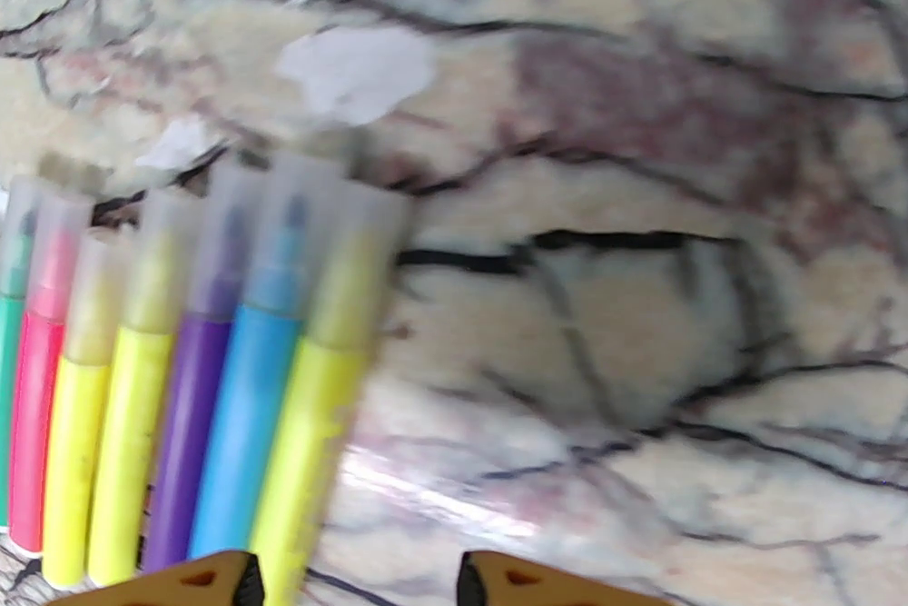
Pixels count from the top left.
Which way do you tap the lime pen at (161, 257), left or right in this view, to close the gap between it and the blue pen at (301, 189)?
right
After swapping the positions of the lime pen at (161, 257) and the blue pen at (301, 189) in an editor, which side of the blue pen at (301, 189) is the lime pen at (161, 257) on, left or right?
right
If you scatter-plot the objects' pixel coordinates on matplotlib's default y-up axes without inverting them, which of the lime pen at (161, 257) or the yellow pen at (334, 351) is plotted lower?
the lime pen
